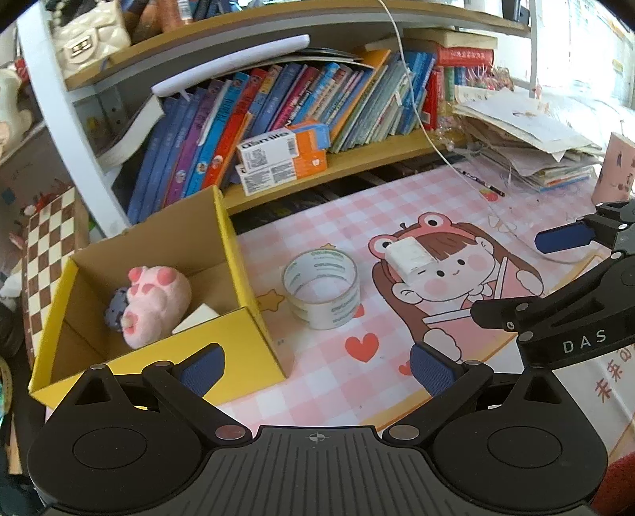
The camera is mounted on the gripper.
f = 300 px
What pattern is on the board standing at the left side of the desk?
A brown and white checkerboard
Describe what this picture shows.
A black robot gripper faces a cluttered desk with a pink cartoon mat, a roll of tape and an open yellow box holding a pink pig toy, with shelves of books behind.
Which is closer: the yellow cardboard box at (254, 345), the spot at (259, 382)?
The yellow cardboard box at (254, 345)
